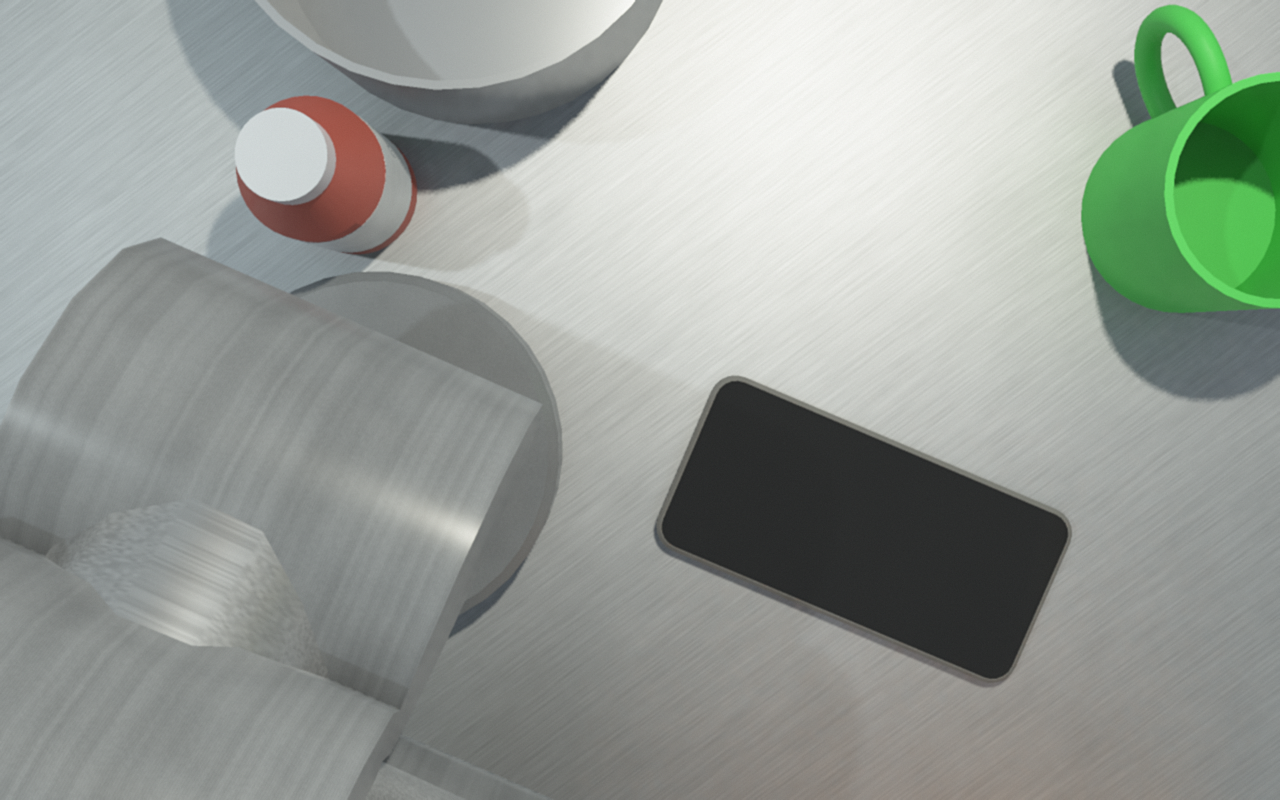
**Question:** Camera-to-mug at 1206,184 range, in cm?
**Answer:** 57 cm

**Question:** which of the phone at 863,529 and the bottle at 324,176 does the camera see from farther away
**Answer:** the phone

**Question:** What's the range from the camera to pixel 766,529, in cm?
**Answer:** 58 cm

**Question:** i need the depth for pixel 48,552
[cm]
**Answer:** 35 cm

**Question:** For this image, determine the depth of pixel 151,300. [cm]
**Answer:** 36 cm

